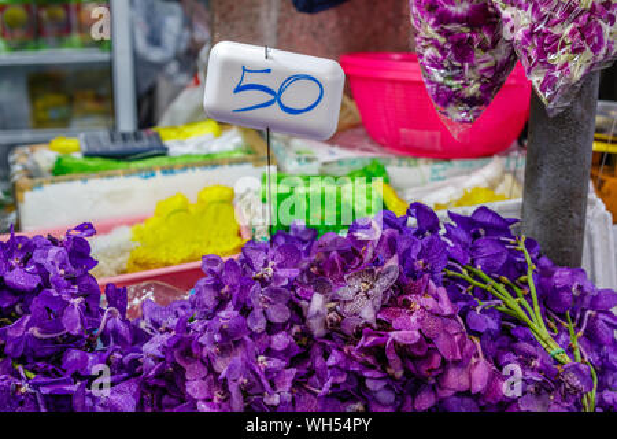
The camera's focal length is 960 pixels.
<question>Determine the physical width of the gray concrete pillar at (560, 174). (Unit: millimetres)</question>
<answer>82 mm.</answer>
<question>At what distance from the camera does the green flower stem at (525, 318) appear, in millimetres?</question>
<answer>1083 mm.</answer>
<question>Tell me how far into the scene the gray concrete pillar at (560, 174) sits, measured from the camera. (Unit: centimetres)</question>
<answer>123.6 cm.</answer>
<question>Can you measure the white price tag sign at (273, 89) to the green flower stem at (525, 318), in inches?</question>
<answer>15.1 in.</answer>
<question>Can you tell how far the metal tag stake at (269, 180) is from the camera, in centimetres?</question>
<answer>109.7 cm.</answer>
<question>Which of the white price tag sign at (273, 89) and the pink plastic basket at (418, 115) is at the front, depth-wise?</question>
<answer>The white price tag sign.</answer>
